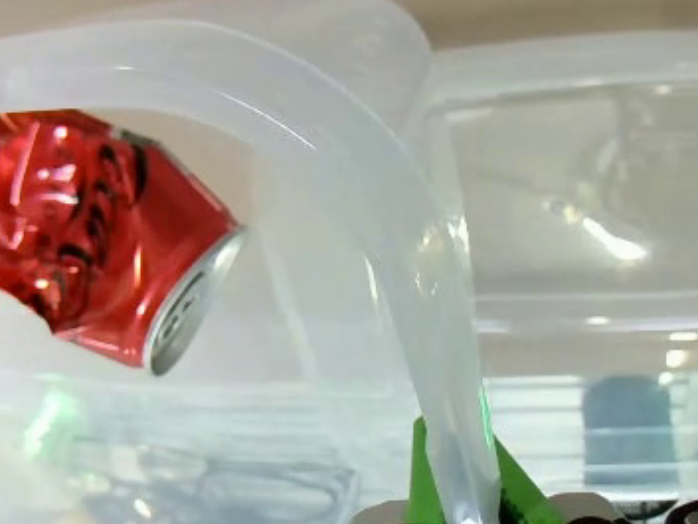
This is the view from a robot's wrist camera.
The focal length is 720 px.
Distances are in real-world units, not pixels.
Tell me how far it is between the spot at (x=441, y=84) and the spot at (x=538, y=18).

roughly 5.4 centimeters

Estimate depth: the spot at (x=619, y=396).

roughly 40.1 centimeters

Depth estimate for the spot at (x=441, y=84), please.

roughly 32.4 centimeters

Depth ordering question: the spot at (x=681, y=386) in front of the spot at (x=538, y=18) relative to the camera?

no

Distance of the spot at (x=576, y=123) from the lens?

roughly 32.0 centimeters

